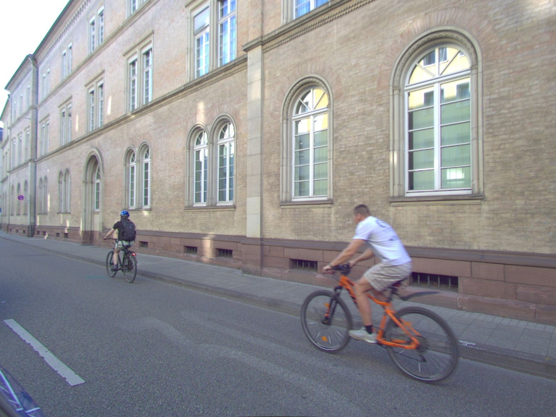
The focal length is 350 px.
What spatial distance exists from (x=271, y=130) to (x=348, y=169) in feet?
8.36

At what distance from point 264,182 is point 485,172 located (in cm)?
500

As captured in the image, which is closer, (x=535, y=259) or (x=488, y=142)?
(x=535, y=259)

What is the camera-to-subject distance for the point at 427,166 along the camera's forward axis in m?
6.72

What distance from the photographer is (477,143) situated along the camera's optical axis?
5.48 metres

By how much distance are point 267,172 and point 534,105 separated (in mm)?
5507

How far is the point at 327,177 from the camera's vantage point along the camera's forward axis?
27.4 ft

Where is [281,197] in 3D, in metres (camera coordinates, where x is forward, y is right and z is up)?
(8.42, 0.08, 0.27)

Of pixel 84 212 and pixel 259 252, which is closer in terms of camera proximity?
pixel 259 252

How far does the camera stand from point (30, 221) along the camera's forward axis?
27.4 metres

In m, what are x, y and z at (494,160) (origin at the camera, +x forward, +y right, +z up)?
(5.33, 3.34, 0.73)

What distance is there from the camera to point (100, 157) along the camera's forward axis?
1771cm

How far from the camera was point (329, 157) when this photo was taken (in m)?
7.44

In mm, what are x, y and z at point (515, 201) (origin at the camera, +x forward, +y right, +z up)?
(5108, 3512, 106)

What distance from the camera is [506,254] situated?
17.0 feet

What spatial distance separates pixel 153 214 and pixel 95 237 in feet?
26.0

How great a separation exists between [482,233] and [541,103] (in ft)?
6.46

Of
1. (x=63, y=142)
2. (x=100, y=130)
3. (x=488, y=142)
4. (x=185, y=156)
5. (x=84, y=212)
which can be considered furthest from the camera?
(x=63, y=142)

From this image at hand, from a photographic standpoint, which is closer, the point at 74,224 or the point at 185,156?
the point at 185,156

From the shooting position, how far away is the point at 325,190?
8.36 meters

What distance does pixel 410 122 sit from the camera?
21.4 ft

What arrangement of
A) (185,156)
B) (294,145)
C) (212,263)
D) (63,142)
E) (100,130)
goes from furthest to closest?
(63,142) > (100,130) > (185,156) > (212,263) > (294,145)

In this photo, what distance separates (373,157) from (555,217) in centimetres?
299
